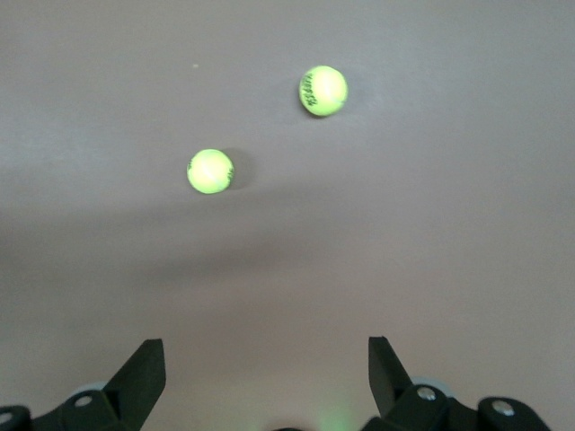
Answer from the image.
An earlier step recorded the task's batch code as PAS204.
<question>What distance separates the surface at (92, 148) from the camera? Tell me briefly.</question>
<answer>Close to 56.5 centimeters.</answer>
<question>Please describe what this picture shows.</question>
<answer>Two yellow-green tennis balls rest on a plain grey surface, with the black fingers of a gripper visible at the bottom of the view.</answer>
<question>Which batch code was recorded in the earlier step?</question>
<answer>PAS204</answer>
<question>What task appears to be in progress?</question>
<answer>Apparently picking up tennis balls</answer>
<question>What's nearer the camera in this picture, the surface at (51, 215) or the printed ball at (322, 91)? Tell me briefly.</question>
<answer>Pretty sure it's the printed ball at (322, 91).</answer>
<question>How much is the distance from the surface at (140, 366) to the surface at (92, 148)? Tell me briefly.</question>
<answer>My estimate is 54.1 centimeters.</answer>
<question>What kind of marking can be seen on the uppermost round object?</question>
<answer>Dark printed lettering</answer>
